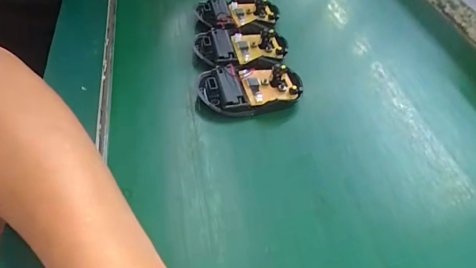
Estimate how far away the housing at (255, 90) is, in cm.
31.0
